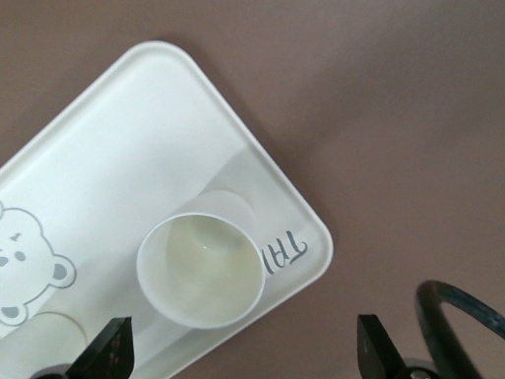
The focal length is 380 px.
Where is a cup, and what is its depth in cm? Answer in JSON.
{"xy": [210, 229], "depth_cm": 30.1}
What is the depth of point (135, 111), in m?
0.278
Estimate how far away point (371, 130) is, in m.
0.285
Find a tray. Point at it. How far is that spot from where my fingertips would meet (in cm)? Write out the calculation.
Where the fingertips would meet: at (244, 321), depth ≈ 16.4 cm
Tray: at (47, 235), depth ≈ 30.6 cm
Forward = object depth - fingertip depth = 30.6 - 16.4 = 14.2 cm
Right of the fingertips ≈ -16.9 cm
Down from the fingertips ≈ -1.7 cm
Distance = sqrt(forward^2 + right^2 + down^2) = sqrt(14.2^2 + (-16.9)^2 + (-1.7)^2) = 22.1 cm
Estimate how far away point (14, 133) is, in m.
0.289
